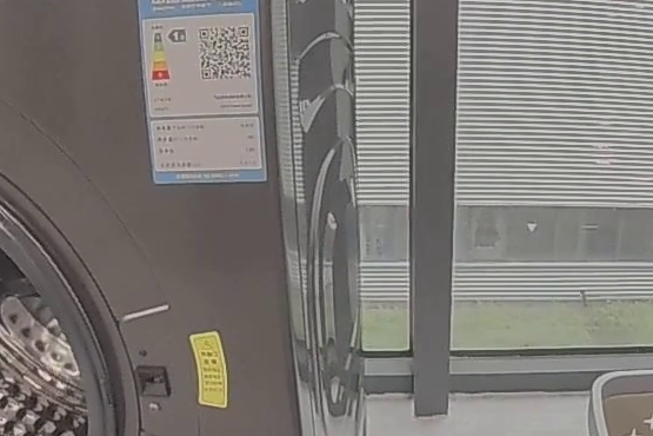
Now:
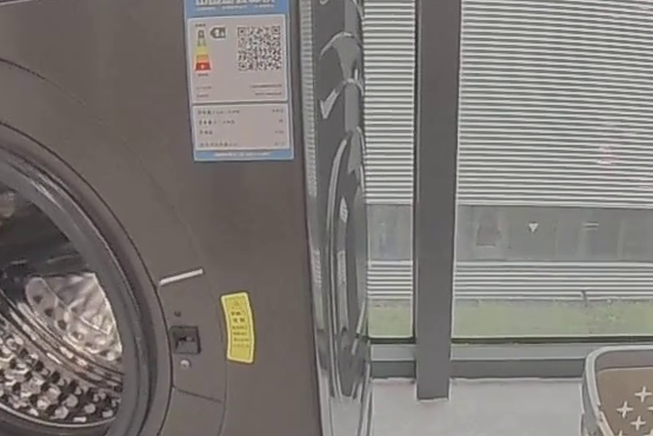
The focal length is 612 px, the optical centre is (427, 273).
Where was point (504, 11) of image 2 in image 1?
[503, 10]
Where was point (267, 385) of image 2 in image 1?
[244, 428]
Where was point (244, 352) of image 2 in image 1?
[216, 396]
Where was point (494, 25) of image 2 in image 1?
[493, 24]
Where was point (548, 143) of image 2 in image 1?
[548, 148]
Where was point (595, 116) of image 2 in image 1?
[596, 120]
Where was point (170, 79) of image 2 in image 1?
[125, 90]
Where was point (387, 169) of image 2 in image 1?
[382, 171]
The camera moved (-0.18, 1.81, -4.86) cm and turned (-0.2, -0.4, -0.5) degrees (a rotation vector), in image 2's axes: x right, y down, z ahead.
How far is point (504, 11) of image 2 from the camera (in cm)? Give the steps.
Same point in image 1: (503, 10)
Lens distortion: too large to triangulate
Depth ≈ 107.9 cm
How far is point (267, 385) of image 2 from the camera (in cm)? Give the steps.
Same point in image 1: (244, 428)
Lens distortion: too large to triangulate
Depth ≈ 44.3 cm
